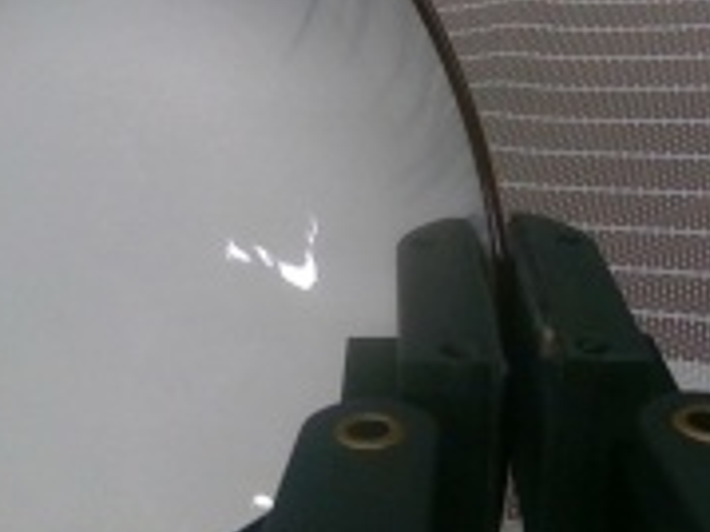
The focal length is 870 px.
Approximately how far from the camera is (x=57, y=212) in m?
0.173

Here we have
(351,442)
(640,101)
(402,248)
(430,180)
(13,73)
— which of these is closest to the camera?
(351,442)

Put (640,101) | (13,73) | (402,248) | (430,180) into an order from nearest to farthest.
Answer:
(402,248)
(430,180)
(13,73)
(640,101)

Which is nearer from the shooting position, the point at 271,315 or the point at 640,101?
the point at 271,315

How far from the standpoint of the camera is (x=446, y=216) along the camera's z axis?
12.0 centimetres

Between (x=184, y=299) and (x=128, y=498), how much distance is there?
4.0 cm

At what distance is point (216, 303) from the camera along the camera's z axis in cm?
16.1

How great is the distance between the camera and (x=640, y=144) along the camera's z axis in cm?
25.2

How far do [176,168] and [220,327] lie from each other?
30 millimetres

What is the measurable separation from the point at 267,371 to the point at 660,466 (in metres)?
0.096

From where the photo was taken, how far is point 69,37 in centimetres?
16.5

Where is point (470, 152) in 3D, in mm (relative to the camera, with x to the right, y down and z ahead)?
(15, -15, 112)

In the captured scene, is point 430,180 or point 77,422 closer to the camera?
point 430,180

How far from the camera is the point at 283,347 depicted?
150 millimetres

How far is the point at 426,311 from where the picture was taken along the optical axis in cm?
8.5

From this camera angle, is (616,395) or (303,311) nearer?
(616,395)

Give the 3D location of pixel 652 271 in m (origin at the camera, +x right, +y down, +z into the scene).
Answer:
(0.081, 0.002, 0.230)

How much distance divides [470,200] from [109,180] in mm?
83

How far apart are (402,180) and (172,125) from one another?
0.054m

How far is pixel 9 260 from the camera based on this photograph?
178mm

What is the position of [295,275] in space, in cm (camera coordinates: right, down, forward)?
(-1.0, 0.2, 14.7)

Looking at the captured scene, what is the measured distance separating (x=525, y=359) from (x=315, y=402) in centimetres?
6.8

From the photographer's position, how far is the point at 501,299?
95mm
